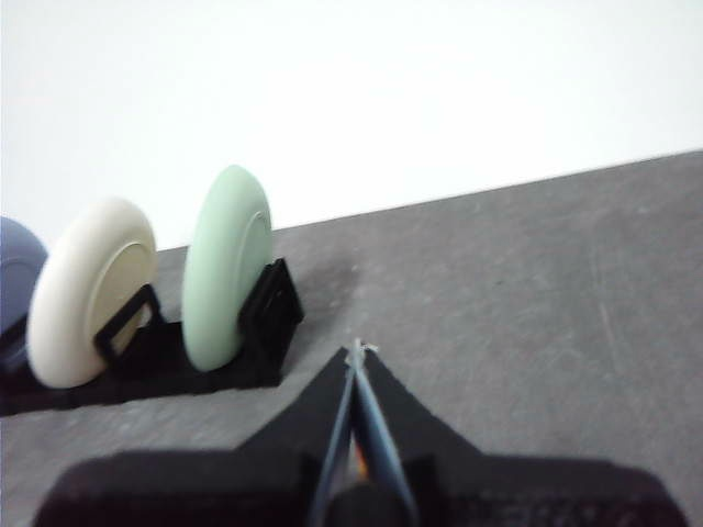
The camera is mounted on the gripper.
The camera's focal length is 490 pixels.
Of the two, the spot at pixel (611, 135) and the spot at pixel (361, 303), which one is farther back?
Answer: the spot at pixel (611, 135)
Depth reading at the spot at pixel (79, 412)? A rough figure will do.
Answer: about 50 cm
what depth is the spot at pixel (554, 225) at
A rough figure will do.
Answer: about 61 cm
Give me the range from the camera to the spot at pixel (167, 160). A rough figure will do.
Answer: about 80 cm
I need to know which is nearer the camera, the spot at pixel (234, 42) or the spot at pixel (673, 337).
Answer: the spot at pixel (673, 337)
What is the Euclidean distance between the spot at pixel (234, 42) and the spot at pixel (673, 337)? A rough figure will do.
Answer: about 65 cm
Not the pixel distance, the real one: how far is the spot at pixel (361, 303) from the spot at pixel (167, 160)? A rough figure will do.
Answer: about 44 cm
